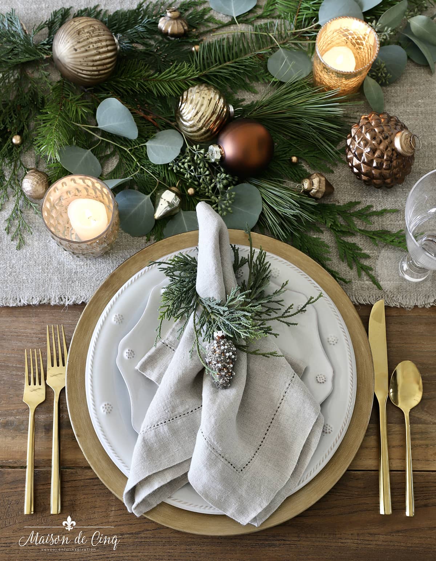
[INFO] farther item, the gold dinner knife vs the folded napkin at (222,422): the gold dinner knife
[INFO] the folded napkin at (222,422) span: 313 mm
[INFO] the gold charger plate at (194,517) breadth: 329 mm
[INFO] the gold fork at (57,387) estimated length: 211 mm
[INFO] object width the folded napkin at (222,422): 177 mm
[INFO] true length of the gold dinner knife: 241 mm
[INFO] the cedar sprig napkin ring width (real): 160 mm
